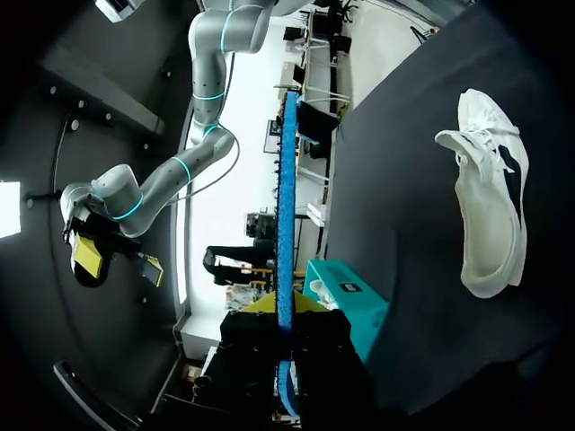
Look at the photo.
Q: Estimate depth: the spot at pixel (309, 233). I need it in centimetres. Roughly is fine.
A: 330cm.
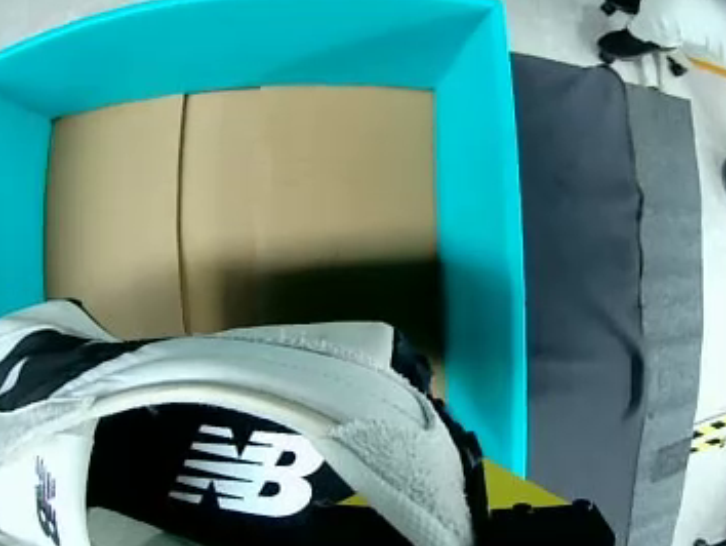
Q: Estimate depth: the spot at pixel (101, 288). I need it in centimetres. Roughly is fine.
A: 32cm.
